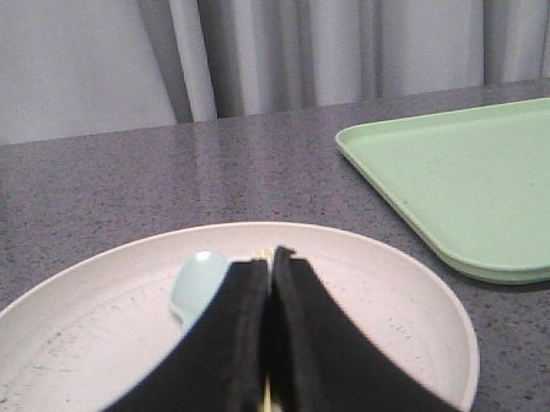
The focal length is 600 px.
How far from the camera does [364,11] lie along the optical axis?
0.639 meters

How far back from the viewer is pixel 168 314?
305 mm

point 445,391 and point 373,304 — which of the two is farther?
point 373,304

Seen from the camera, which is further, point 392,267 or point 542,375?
point 392,267

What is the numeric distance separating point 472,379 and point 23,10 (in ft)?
1.792

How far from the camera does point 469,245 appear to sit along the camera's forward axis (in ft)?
1.120

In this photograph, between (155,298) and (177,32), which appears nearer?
(155,298)

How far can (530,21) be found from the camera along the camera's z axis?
0.658 meters

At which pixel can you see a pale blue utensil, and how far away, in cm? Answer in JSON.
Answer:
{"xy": [197, 287], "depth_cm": 30.7}

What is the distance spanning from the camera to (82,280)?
30.7cm

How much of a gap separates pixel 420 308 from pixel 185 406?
21.2 centimetres

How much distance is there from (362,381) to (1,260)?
14.11 inches

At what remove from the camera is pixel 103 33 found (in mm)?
597

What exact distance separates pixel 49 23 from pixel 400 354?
0.493 meters

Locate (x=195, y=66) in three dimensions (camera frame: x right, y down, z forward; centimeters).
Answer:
(-8.3, -14.6, 62.1)

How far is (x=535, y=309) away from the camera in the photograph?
0.285 m

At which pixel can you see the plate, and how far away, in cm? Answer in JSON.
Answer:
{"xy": [73, 358], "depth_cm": 27.9}

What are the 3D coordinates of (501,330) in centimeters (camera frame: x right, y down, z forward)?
(10.0, 5.5, 27.4)

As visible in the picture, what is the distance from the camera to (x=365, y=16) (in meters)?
0.641
